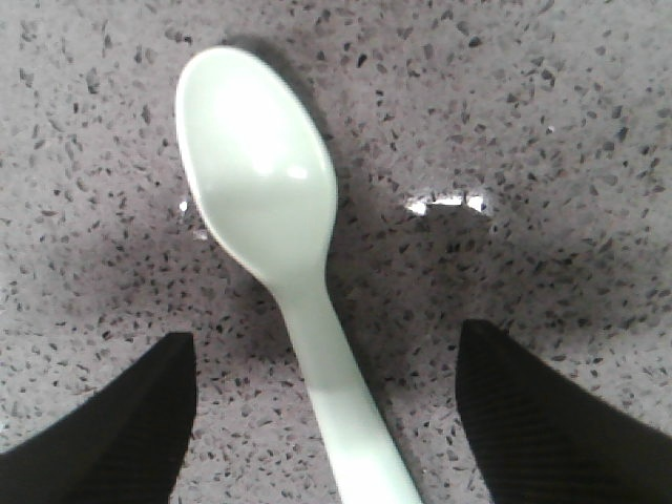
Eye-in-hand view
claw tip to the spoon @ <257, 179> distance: 4.6 centimeters
